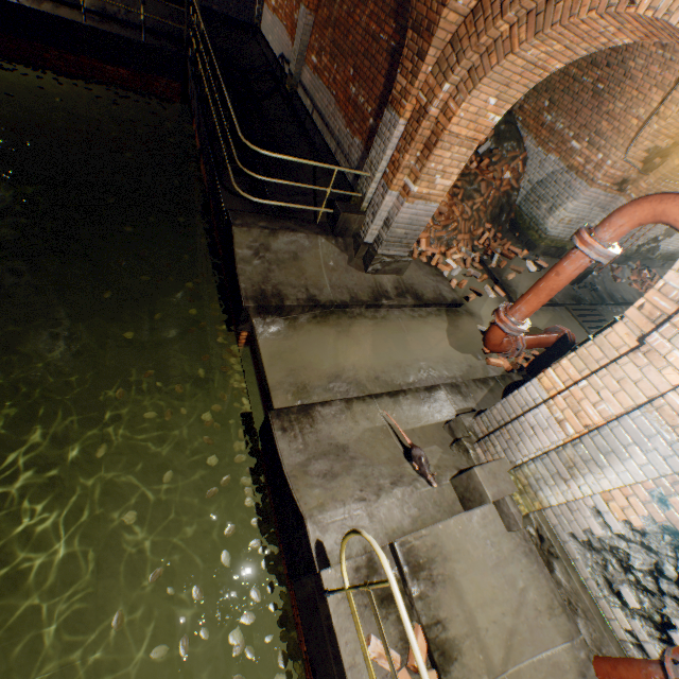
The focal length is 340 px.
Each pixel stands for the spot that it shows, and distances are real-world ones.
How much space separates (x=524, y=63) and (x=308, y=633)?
632 cm

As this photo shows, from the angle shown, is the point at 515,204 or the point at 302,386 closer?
the point at 302,386

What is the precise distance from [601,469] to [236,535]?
249 inches

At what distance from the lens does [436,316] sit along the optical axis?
6.47 m

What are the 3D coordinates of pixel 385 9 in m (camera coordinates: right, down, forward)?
(0.73, -5.20, 5.34)

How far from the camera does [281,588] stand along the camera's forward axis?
13.7 ft

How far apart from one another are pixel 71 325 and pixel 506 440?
1062cm

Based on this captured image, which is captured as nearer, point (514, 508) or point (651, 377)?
point (651, 377)

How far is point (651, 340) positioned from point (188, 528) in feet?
26.0

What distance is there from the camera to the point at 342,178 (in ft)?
21.8

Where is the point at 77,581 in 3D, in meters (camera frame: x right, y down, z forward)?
(-4.77, 4.42, 6.19)

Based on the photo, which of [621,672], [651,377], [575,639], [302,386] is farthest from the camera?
[302,386]

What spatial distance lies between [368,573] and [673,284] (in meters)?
3.54

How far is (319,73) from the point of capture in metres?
7.45

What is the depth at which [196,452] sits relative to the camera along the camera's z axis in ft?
25.2

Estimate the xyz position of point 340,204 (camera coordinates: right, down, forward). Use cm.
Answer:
(1, -234, 588)

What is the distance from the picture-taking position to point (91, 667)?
5.65 meters

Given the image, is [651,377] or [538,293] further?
[538,293]

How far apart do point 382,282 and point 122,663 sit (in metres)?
7.88

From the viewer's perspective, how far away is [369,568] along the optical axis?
129 inches

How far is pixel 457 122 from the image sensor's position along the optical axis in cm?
439

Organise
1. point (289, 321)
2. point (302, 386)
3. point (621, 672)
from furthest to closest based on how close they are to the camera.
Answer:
point (289, 321) → point (302, 386) → point (621, 672)

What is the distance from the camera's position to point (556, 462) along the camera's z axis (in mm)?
3189
